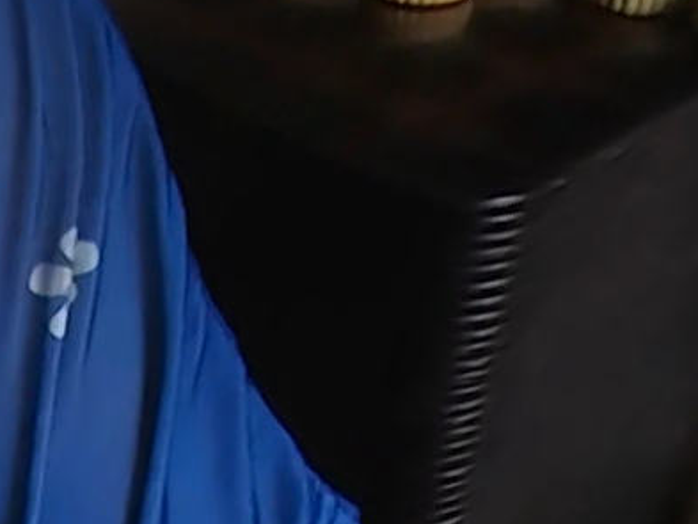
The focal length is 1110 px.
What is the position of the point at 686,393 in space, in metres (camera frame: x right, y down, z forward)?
(0.226, 0.089, 0.756)

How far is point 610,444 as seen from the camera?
733 mm

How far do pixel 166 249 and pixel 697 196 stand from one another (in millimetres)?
467

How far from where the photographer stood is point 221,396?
0.25 m

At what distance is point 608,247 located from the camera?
0.60 metres

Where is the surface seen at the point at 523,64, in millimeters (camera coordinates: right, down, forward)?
(108, -122, 706)

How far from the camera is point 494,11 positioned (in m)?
0.78

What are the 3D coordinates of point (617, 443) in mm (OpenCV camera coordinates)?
(176, 119, 736)

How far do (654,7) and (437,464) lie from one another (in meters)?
0.38

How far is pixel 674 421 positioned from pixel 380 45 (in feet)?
1.05

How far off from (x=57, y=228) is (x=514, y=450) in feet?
1.59

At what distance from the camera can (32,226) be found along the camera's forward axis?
0.21 m

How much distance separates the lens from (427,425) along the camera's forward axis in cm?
53.3

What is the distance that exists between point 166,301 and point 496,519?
496 millimetres

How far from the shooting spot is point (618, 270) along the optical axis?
63.0 centimetres

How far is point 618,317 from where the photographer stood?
65.9cm

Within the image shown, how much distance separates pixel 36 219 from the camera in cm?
20.6
